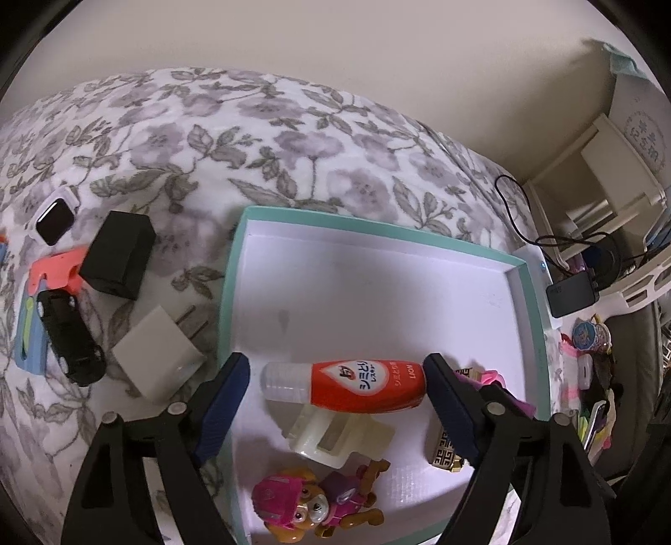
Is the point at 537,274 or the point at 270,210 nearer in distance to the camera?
the point at 270,210

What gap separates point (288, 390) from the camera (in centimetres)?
10.2

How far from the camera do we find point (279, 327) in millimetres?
157

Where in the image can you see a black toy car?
(69, 340)

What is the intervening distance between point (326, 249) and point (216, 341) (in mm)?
100

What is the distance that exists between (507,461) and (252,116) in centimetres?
31.9

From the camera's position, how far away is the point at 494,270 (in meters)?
0.247

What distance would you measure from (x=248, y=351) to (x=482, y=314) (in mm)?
208

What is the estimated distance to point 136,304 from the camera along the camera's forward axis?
0.133 metres

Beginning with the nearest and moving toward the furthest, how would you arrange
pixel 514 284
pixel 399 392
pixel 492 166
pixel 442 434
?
pixel 399 392 < pixel 442 434 < pixel 514 284 < pixel 492 166

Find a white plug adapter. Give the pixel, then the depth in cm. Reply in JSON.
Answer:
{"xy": [157, 356], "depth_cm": 10.8}

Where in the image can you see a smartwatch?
[55, 216]

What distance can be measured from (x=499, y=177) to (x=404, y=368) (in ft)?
1.401

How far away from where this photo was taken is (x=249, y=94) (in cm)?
23.6

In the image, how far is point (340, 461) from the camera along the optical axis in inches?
4.60

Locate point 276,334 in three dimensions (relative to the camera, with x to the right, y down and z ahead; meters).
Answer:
(-0.036, 0.029, 0.155)

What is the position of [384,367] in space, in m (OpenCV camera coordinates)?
(0.021, 0.034, 0.105)

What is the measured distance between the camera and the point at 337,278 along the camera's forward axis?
18.2 cm

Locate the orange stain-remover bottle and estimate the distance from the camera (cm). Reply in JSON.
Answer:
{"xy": [357, 384], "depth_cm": 10.0}

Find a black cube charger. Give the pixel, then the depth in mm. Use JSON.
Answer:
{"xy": [120, 254], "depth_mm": 115}

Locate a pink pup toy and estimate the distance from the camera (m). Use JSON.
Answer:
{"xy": [310, 507], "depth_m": 0.095}

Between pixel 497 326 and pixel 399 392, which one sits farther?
pixel 497 326

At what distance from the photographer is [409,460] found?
0.490ft
